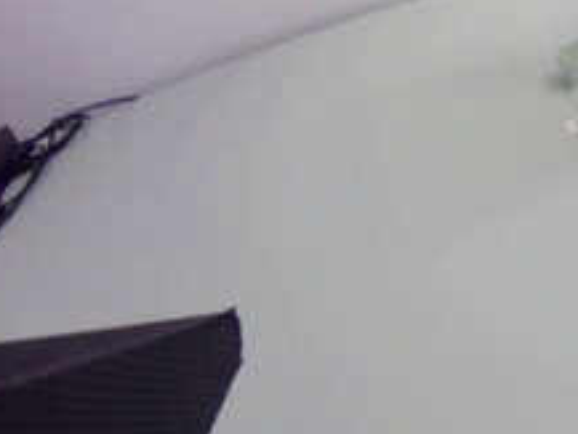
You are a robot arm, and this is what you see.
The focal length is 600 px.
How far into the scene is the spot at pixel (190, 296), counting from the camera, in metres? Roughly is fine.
0.44 metres

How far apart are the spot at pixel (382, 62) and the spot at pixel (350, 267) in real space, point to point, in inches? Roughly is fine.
12 inches

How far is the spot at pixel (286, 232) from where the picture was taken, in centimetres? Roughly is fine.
45 centimetres

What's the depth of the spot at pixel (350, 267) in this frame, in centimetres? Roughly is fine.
39 centimetres

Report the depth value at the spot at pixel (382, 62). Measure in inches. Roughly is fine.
24 inches

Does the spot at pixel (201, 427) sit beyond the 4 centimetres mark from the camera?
yes

